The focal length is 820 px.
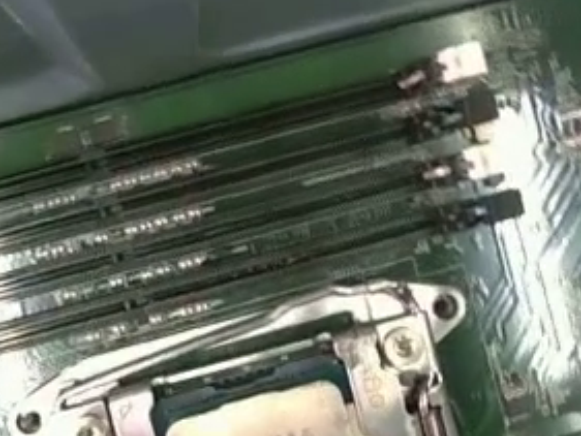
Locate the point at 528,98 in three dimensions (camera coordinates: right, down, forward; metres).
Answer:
(0.054, -0.027, 0.189)

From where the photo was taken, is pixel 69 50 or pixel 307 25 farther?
pixel 307 25

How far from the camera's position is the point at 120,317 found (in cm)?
17.9

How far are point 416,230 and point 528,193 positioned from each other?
0.028 m

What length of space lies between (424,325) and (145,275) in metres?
0.062

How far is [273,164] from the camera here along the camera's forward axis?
0.182 meters

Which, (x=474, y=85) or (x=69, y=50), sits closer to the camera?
(x=69, y=50)

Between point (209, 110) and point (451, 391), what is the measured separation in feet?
0.274

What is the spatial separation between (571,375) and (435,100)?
0.232 ft

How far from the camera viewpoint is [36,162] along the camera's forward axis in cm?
17.7

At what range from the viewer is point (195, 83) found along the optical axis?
181 millimetres

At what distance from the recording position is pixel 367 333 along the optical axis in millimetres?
178

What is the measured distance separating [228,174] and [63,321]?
1.91 inches

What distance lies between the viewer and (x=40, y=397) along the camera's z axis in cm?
17.7

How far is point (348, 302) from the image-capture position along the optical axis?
182 mm

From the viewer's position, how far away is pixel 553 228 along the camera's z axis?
18.9cm

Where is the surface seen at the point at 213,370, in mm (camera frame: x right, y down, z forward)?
(-17, 33, 177)

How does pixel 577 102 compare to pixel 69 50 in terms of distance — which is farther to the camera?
pixel 577 102

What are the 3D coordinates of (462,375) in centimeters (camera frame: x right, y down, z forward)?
(3.9, 3.6, 18.6)

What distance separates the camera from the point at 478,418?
0.612 feet

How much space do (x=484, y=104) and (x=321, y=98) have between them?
3.5 cm
